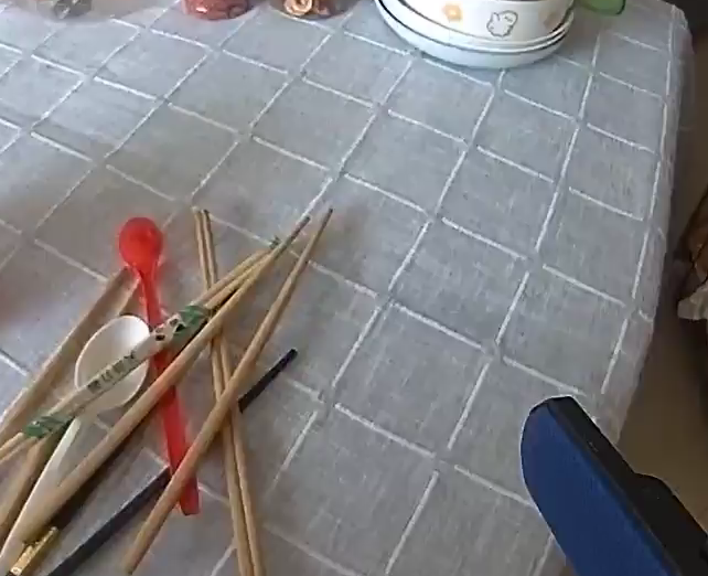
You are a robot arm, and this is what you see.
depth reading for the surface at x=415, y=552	31.2 cm
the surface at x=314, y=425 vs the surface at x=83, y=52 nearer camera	the surface at x=314, y=425
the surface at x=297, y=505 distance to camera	31.9 cm
